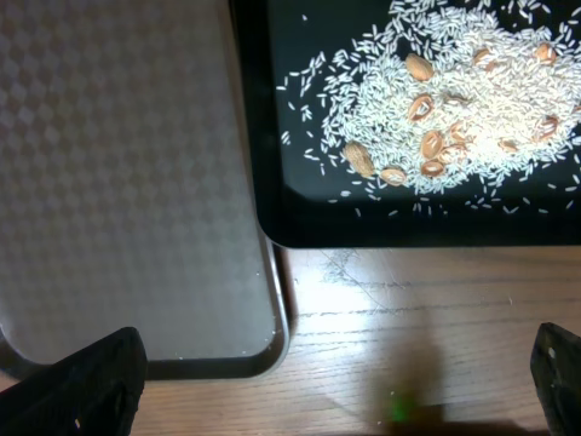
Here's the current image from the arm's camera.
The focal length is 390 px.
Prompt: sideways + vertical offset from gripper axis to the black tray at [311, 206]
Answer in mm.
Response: left by 16 mm / down by 46 mm

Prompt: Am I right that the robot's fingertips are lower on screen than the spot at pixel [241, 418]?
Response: no

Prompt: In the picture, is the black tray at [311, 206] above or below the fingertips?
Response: above

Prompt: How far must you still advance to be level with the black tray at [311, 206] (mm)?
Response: 202 mm

